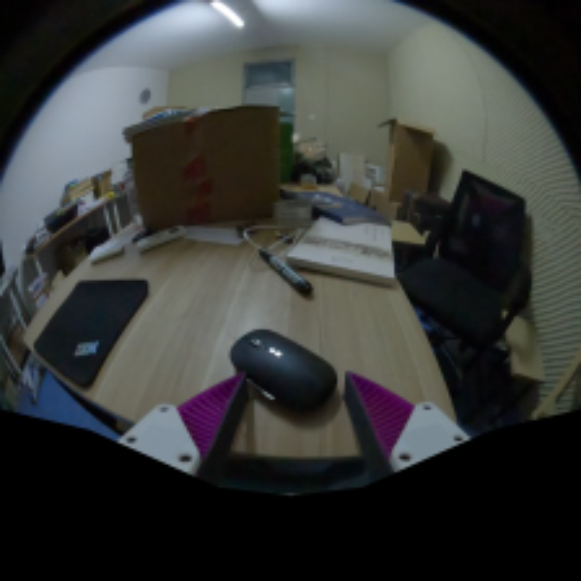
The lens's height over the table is 187 millimetres.
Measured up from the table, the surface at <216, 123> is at 266 millimetres.
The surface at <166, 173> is 157 millimetres above the table.
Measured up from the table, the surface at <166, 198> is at 86 millimetres.
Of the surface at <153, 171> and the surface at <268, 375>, the surface at <153, 171> is higher.
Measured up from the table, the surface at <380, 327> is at 0 millimetres.
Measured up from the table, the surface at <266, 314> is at 0 millimetres.
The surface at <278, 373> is 31 millimetres above the table.
